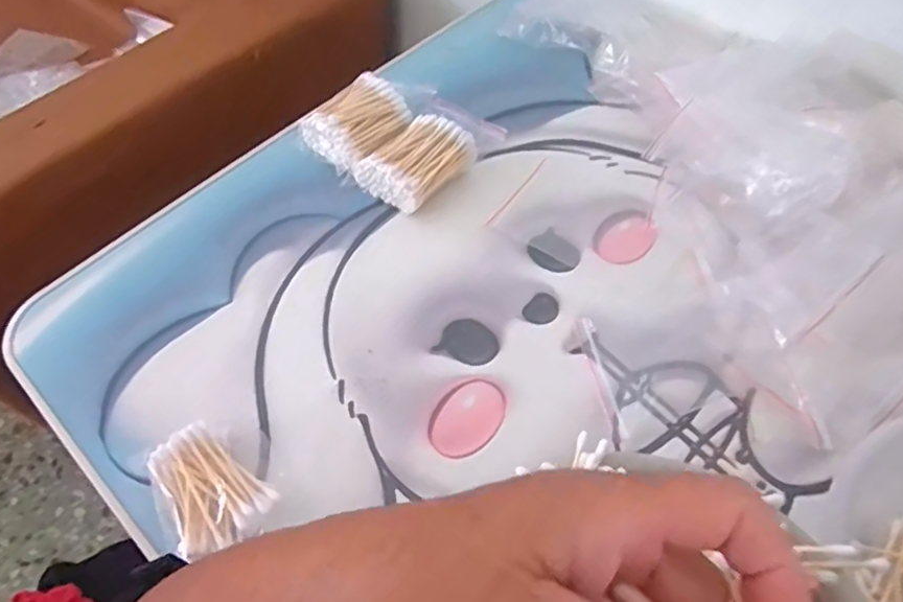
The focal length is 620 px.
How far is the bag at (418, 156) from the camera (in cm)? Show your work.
Opposite edges: (375, 198), (474, 115)
Real size ≈ 9.5 cm
Size in the image = √((474 − 375)² + (198 − 115)²) = 129 px
Depth = focal length × real size / size in the image = 620 × 9.5 / 129 = 45.7 cm
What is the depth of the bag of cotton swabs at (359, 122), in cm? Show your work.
Opposite edges: (325, 161), (422, 86)
Real size ≈ 9.6 cm
Size in the image = √((422 − 325)² + (161 − 86)²) = 123 px
Depth = focal length × real size / size in the image = 620 × 9.6 / 123 = 48.4 cm
